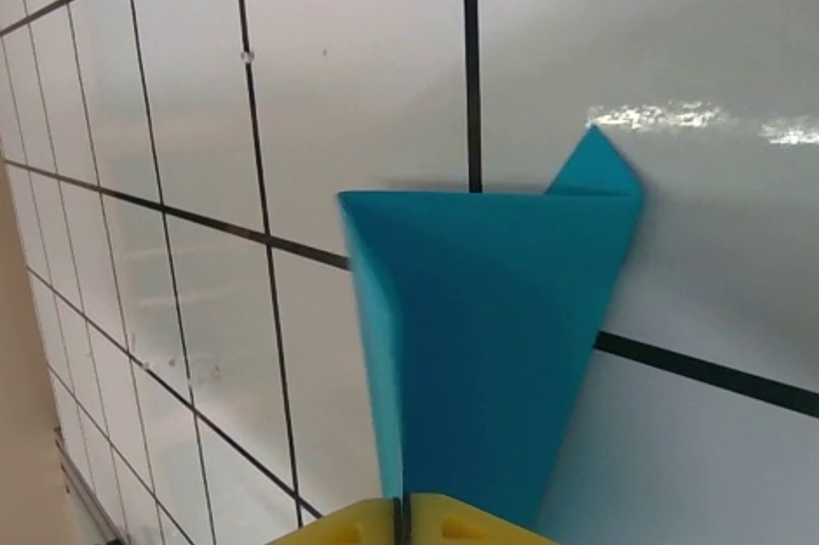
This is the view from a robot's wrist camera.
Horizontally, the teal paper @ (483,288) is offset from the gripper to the right.
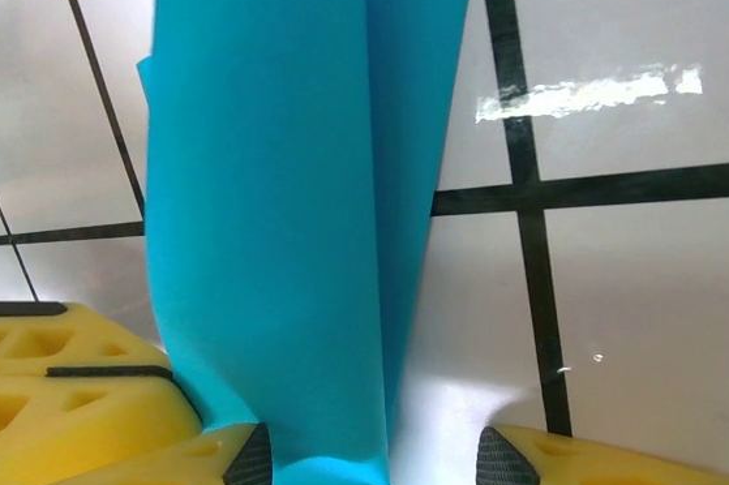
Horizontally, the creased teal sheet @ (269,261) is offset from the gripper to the left.
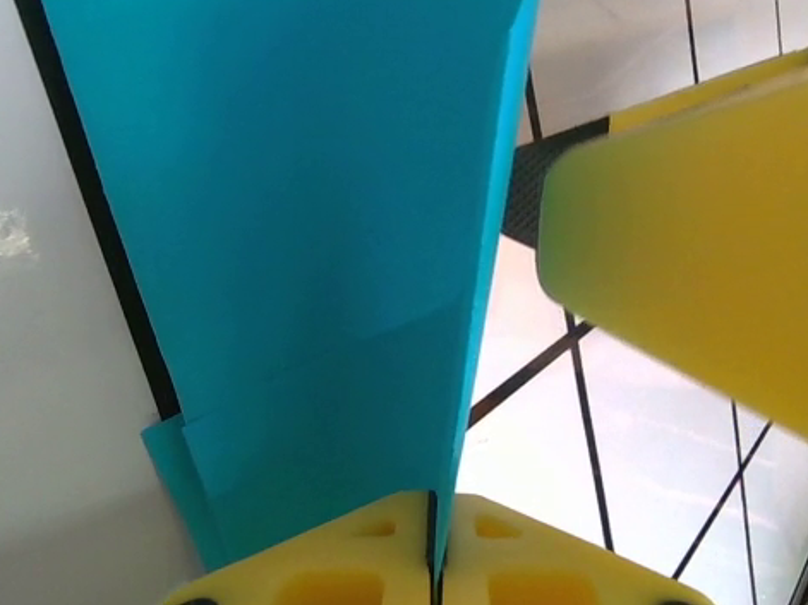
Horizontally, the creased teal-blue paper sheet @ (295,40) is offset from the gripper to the left.
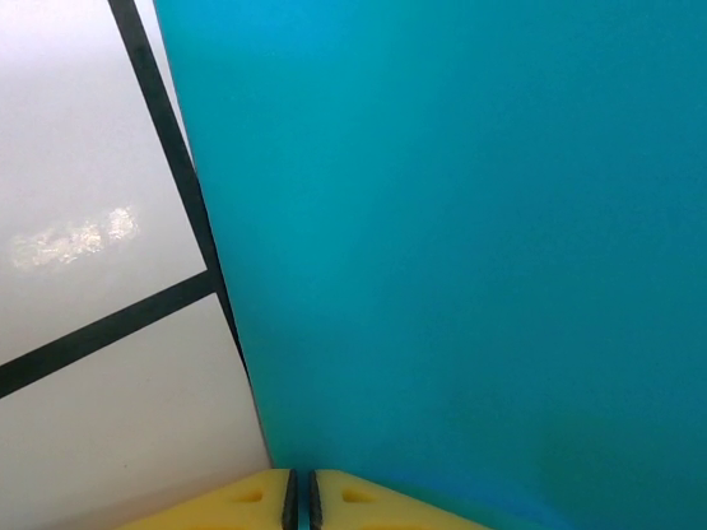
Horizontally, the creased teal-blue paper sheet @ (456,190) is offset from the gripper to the right.
